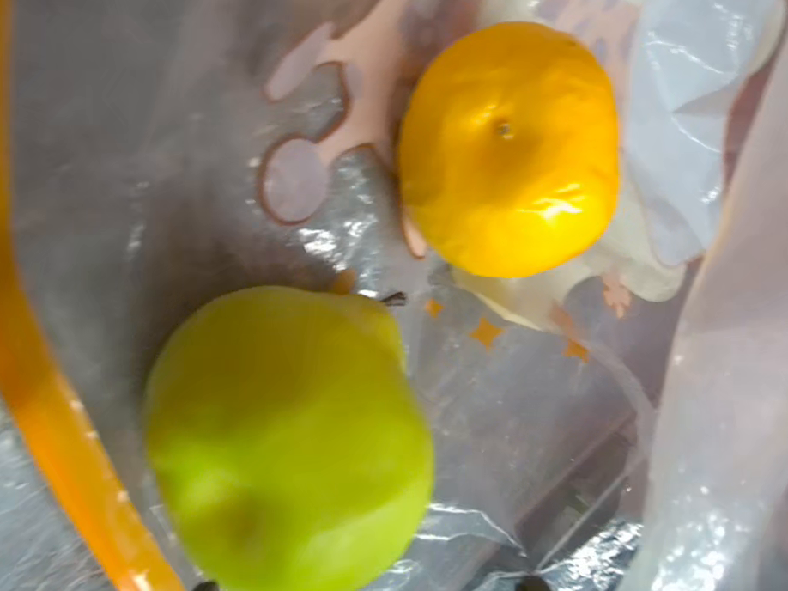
Q1. With the gripper opened to 3.7 centimetres, will the orange fit between the fingers?
A1. No

Q2. From the camera's point of view, is the pear or the orange farther away? Reply in plain English.
A2. The orange, by depth.

Q3. What's the length of the vector from the orange near x=511, y=146 to the pear near x=287, y=446 in centimetres? Roughly is fine. Reply in plain English.
A3. Just about 11 centimetres.

